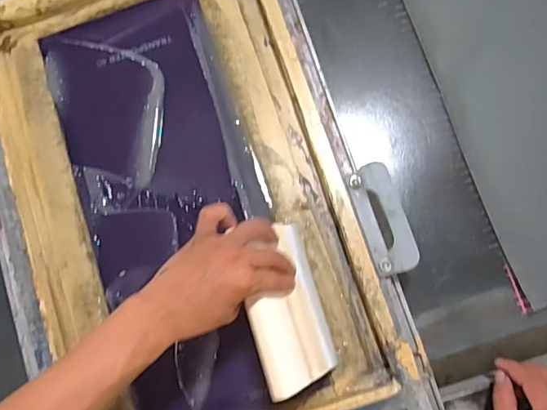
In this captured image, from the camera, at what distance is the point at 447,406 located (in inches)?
20.30

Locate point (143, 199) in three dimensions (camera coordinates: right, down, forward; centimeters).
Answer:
(-15.8, -0.6, 58.0)

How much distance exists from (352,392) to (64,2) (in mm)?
588

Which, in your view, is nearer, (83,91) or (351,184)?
(351,184)

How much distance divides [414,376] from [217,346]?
0.221 m

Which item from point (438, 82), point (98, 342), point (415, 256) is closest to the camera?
point (98, 342)

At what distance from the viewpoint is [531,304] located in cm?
50.0

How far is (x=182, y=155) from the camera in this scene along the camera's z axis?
0.583 meters

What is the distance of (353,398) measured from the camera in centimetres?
50.2

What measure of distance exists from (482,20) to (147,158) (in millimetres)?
439

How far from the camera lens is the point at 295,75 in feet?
1.821

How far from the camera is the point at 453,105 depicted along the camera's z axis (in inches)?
22.11

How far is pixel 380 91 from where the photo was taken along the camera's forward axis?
56.8 centimetres

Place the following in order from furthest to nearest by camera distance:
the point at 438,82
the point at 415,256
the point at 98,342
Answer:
the point at 438,82, the point at 415,256, the point at 98,342

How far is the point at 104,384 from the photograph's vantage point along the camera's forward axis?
13.78 inches

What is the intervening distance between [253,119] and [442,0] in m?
0.271

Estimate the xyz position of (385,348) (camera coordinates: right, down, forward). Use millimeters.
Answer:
(121, 155, 501)

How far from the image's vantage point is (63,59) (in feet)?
2.015

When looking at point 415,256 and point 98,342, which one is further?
point 415,256

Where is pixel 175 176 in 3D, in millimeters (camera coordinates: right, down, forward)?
(-120, -34, 581)

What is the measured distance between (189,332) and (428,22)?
450 millimetres

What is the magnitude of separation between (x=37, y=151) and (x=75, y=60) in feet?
0.410
